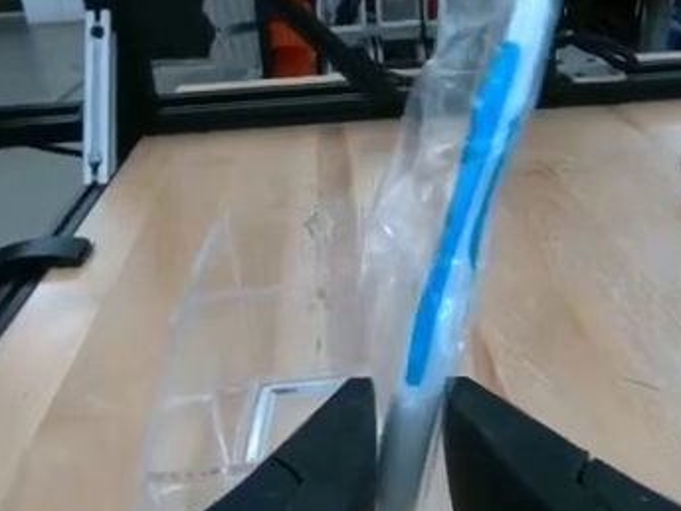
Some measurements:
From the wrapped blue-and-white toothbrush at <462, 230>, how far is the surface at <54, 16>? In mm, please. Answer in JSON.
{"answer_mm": 5176}
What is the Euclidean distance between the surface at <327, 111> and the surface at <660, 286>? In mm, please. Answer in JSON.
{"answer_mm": 346}
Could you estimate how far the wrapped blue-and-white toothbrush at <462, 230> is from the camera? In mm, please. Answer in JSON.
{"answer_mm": 108}
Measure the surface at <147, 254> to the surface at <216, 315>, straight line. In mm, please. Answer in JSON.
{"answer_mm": 88}
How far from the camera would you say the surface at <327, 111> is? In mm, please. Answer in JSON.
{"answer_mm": 578}
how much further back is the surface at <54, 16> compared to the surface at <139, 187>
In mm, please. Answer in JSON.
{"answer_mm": 4090}
